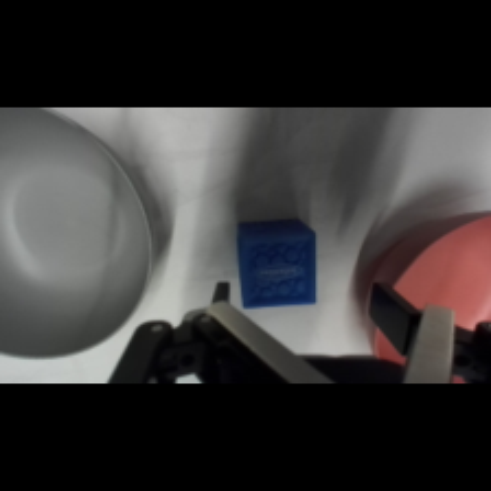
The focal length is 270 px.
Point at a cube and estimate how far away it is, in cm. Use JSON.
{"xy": [277, 264], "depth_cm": 19.1}
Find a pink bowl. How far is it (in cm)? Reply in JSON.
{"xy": [439, 275], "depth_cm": 24.6}
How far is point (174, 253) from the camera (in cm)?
23.6
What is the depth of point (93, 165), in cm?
21.2
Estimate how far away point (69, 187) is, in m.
0.218
